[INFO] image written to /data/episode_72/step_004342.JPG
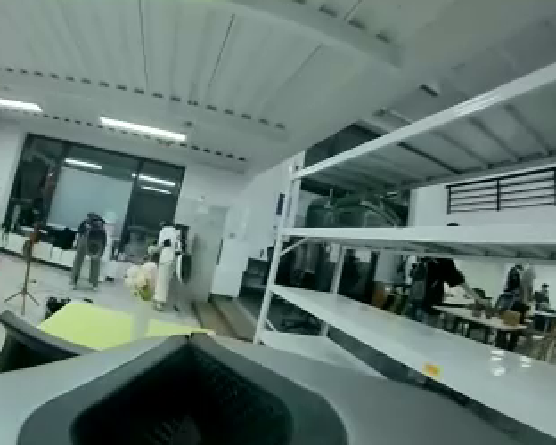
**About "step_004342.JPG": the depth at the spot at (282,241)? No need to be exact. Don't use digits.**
Two hundred eleven centimetres.

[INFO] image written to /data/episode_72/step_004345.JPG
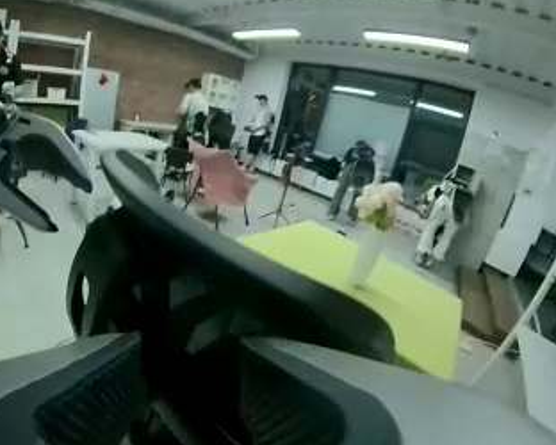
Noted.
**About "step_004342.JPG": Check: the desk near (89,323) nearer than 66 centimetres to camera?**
No.

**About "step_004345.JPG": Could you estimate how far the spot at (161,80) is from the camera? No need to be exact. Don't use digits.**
Four hundred thirty-four centimetres.

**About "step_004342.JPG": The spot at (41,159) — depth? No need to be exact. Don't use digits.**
Three hundred ninety-eight centimetres.

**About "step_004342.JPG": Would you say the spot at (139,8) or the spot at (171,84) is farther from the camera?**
The spot at (171,84).

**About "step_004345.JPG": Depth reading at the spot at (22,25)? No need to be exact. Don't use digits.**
Two hundred seven centimetres.

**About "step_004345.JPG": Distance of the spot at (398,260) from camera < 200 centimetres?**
No.

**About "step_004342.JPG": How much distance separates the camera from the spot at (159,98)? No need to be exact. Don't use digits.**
Three hundred three centimetres.

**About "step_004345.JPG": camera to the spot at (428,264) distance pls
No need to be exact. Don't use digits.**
Three hundred eighty-one centimetres.

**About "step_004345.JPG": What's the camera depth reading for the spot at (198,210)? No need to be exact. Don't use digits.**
Three hundred eight centimetres.

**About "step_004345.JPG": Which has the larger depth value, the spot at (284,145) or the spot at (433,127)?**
The spot at (284,145).

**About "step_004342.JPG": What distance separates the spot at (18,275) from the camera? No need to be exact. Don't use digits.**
Two hundred seventy-nine centimetres.

